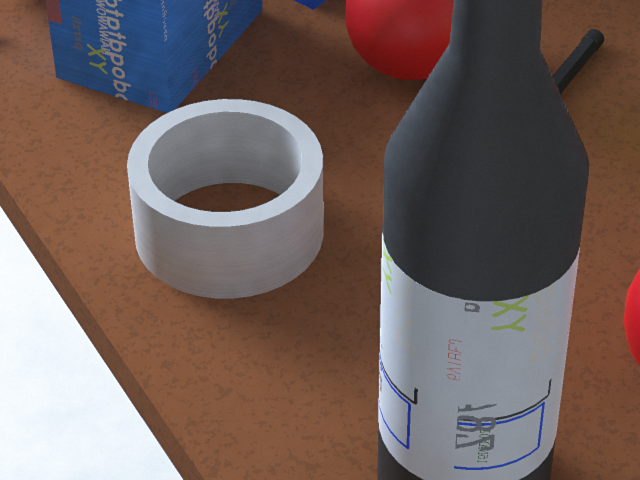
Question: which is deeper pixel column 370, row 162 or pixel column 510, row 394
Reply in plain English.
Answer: My answer is pixel column 370, row 162.

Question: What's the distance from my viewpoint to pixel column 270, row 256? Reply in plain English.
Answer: I'd say 858 mm.

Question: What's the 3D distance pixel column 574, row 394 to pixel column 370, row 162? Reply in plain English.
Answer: approx 189 mm

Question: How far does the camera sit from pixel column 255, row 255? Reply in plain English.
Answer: Depth: 853 mm.

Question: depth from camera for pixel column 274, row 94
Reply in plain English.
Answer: That's 986 mm.

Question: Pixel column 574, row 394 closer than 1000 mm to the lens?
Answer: Yes.

